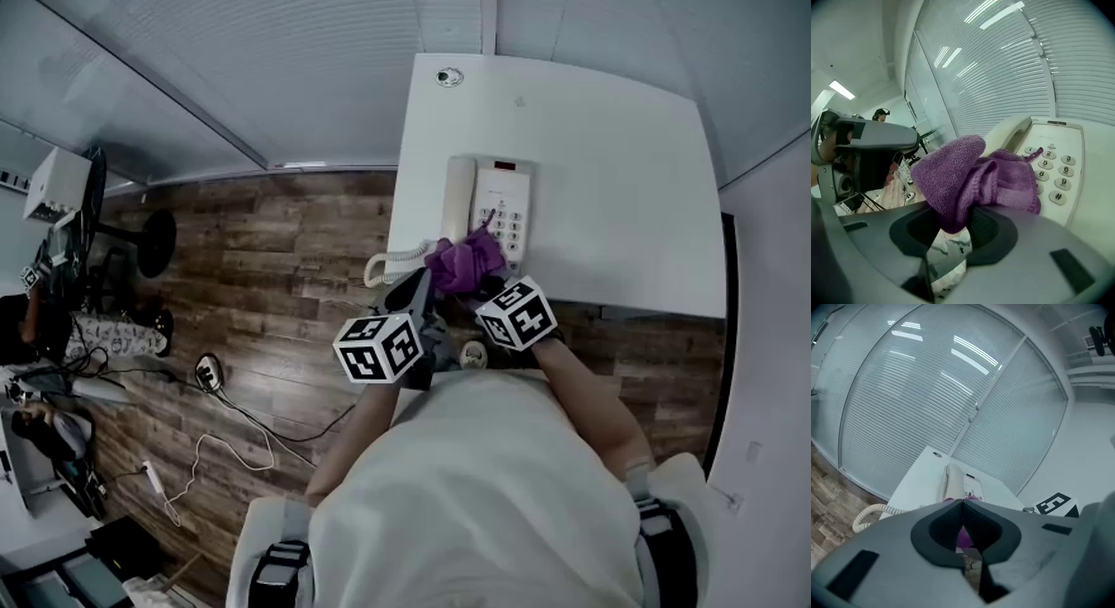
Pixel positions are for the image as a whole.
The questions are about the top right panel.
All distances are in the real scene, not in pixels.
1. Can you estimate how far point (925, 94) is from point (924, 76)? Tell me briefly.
They're about 0.341 m apart.
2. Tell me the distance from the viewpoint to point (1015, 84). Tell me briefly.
I'd estimate 0.428 m.
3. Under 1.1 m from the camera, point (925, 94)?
no
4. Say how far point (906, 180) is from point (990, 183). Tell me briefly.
Straight line: 2.140 m.
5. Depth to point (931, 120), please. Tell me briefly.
I'd say 1.813 m.
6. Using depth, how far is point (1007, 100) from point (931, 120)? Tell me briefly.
The distance is about 1.658 m.
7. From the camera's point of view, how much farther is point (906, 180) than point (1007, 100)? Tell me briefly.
1.180 m behind.
